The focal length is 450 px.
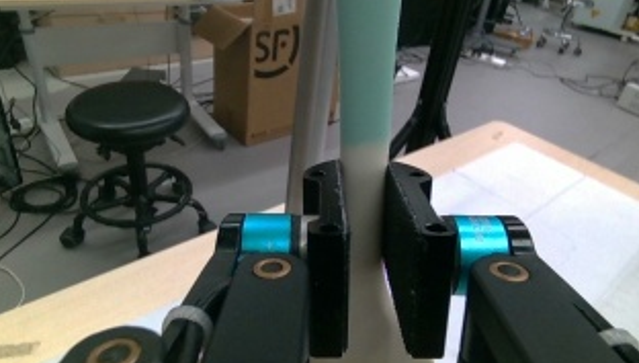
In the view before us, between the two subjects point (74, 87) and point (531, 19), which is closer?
point (74, 87)

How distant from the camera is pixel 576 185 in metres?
0.707

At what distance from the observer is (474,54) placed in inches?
139.61

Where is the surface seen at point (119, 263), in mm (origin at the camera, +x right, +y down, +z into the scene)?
(-582, 239, 1295)

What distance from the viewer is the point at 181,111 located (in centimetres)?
121.5

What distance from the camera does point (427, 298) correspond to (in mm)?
76

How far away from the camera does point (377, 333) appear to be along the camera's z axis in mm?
97

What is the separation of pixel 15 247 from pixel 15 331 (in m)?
1.114

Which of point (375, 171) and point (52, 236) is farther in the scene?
point (52, 236)

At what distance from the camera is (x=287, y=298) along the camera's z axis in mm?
62

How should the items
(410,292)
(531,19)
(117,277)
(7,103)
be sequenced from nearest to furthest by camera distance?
(410,292)
(117,277)
(7,103)
(531,19)

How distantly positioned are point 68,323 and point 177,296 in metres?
0.095

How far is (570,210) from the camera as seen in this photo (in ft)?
2.108

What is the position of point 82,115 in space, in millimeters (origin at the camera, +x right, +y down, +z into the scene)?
(-600, -166, 1122)

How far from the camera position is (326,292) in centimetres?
7.6

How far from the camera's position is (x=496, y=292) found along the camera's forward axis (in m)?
0.063

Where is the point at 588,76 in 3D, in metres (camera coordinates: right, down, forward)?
(2.120, -0.822, 3.469)

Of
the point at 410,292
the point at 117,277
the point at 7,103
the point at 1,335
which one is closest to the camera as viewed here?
the point at 410,292

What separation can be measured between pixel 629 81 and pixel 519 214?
3337 millimetres

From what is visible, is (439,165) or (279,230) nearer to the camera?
(279,230)

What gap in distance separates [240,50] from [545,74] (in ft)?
8.601

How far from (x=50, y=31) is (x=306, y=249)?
6.366ft

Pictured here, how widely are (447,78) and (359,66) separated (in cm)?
163.6
